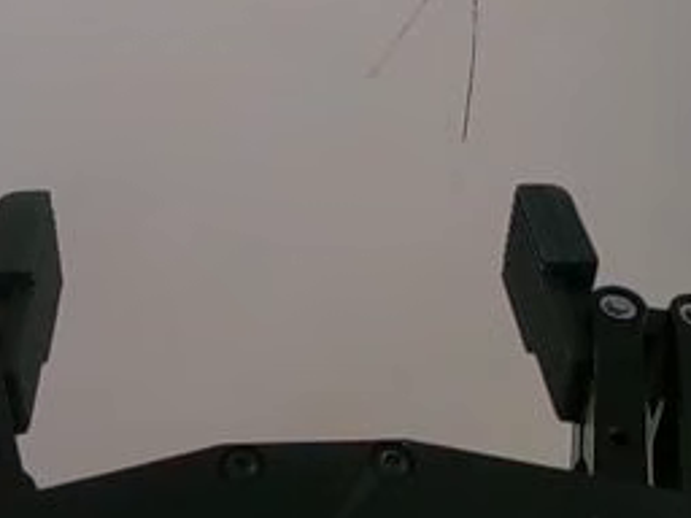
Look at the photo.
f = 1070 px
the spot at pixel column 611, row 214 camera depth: 67cm.
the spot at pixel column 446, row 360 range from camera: 59cm.
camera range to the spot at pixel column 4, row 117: 37cm.
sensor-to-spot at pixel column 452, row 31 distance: 53cm.
